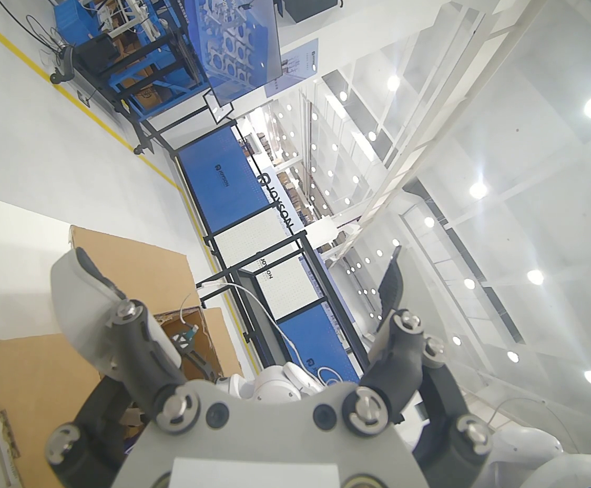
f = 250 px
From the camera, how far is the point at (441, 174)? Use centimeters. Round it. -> The depth is 531 cm.
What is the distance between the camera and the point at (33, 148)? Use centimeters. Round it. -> Roughly 117 cm.
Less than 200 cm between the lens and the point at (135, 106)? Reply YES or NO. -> NO
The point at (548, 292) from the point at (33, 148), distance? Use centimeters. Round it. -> Straight line: 672 cm.
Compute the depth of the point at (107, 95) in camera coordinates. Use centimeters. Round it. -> 216 cm from the camera.
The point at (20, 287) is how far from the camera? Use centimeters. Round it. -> That's 32 cm.
